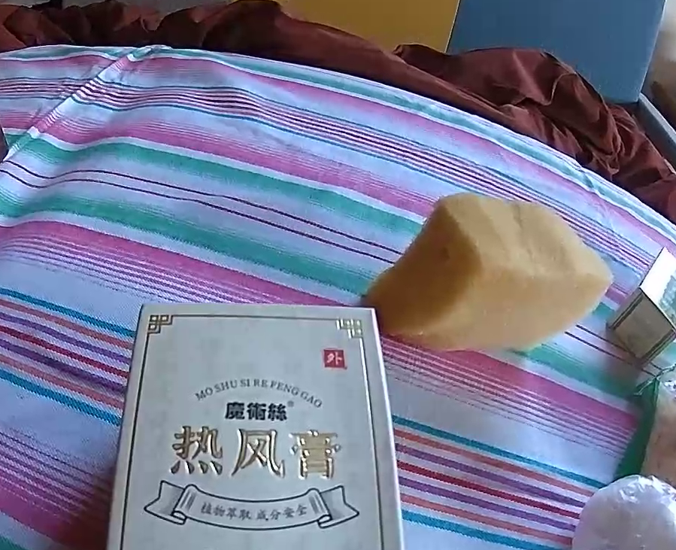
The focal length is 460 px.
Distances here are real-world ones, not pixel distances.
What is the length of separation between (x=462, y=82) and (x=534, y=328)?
0.351 m

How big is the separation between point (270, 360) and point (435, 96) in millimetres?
307

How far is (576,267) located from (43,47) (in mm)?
434

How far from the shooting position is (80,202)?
0.584ft

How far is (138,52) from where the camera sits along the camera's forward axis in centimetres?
30.6

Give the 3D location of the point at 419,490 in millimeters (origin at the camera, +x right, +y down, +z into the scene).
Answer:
(27, 64, 129)

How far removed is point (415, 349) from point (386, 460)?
86mm

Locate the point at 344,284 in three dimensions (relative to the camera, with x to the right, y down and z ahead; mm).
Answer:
(3, 4, 177)

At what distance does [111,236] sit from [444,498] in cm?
15.5

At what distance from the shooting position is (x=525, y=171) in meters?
0.285

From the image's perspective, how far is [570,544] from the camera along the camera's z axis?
5.01 inches

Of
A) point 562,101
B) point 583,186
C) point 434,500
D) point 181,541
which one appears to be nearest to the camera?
point 181,541

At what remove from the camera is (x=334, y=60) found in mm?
331

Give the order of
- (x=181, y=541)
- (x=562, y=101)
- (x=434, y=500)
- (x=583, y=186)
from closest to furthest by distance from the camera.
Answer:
(x=181, y=541)
(x=434, y=500)
(x=583, y=186)
(x=562, y=101)

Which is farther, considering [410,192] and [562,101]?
[562,101]

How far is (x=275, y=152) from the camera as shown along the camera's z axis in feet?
0.751

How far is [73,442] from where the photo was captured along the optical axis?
0.362 ft

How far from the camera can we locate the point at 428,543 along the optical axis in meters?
0.118

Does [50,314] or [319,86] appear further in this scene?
[319,86]

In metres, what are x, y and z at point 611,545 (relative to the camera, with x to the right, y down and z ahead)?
(0.093, 0.076, 0.110)

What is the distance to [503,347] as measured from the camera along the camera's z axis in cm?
17.0

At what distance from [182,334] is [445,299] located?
81 mm
